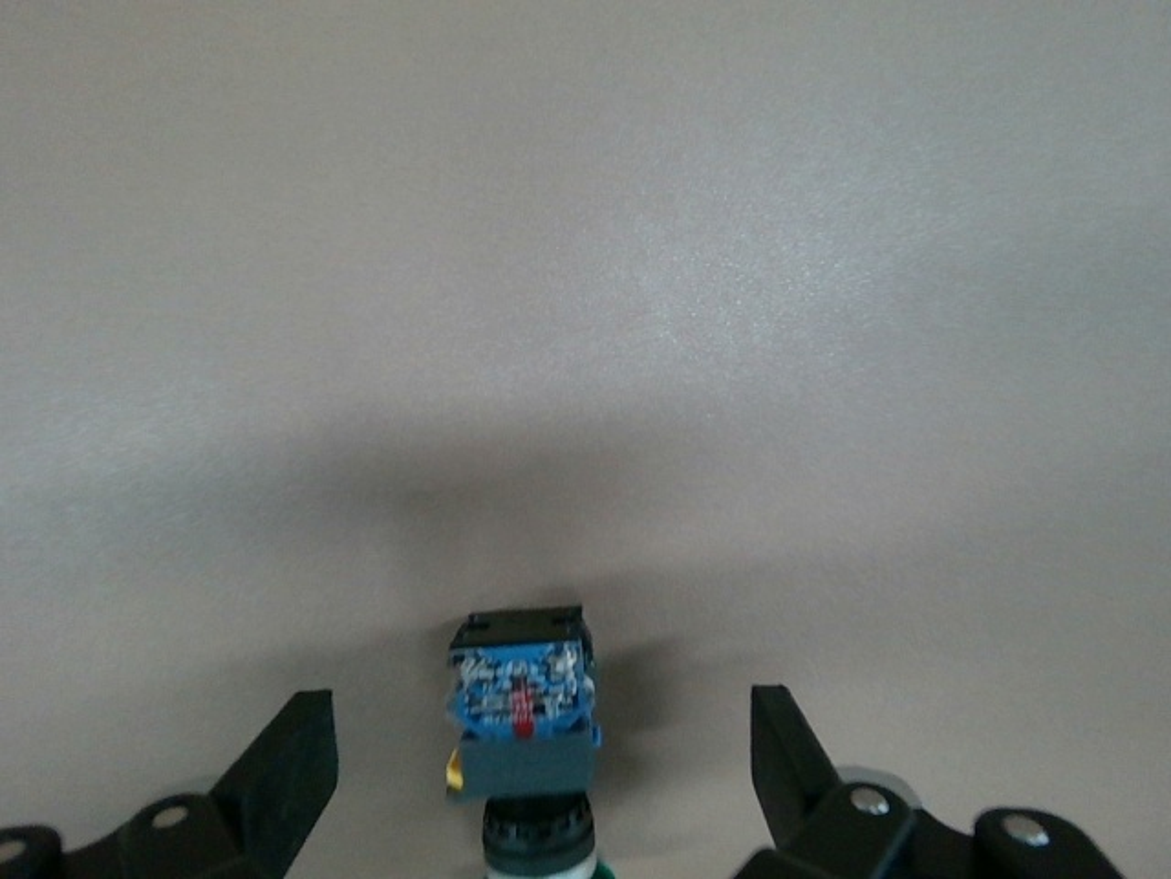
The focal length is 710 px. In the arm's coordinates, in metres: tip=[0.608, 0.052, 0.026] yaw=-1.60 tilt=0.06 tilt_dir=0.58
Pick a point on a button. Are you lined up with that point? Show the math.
Button: pixel (526, 733)
Going straight down, the gripper lands at: (545, 687)
Offset right in the image: about -0.005 m
Offset up in the image: about -0.011 m
Image right, in the arm's axes = (cos(yaw), sin(yaw)) = (cos(-1.60), sin(-1.60)) = (-0.029, -1.000)
Image up, in the arm's axes = (-sin(yaw), cos(yaw)) = (1.000, -0.029)
Move = offset right * image right + offset up * image up = -0.005 * (-0.029, -1.000) + (-0.011) * (1.000, -0.029) = (-0.011, 0.005) m
Goal = tip + move = (0.608, 0.052) + (-0.011, 0.005) = (0.597, 0.057) m
Distance to move = sqrt((-0.011)^2 + 0.005^2) = 0.012 m
Lined up (within 0.02 m)? 0.012 < 0.02, so yes
